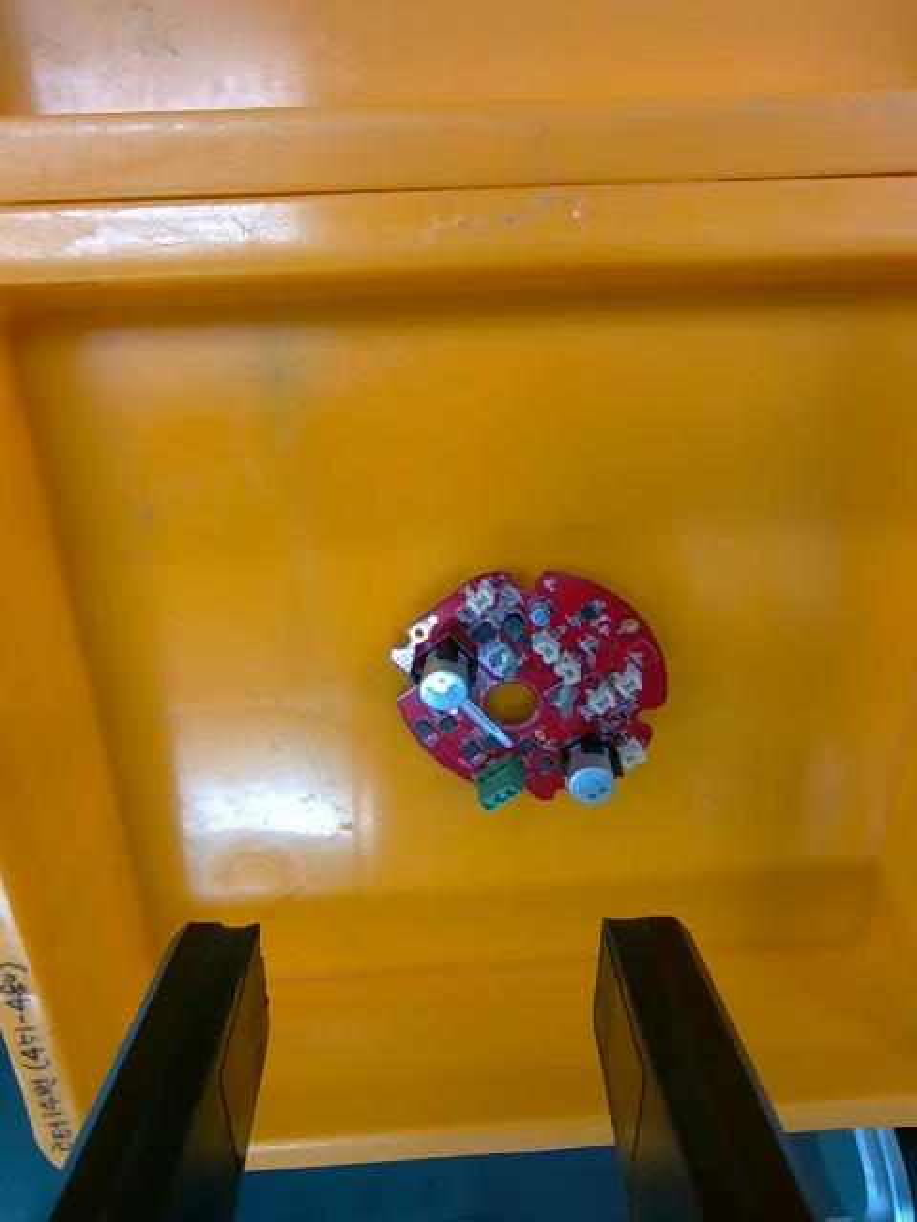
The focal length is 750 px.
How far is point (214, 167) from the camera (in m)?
0.15
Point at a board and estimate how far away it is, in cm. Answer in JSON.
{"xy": [533, 688], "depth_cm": 25.7}
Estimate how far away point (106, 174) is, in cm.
14.9
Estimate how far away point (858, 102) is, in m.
0.15
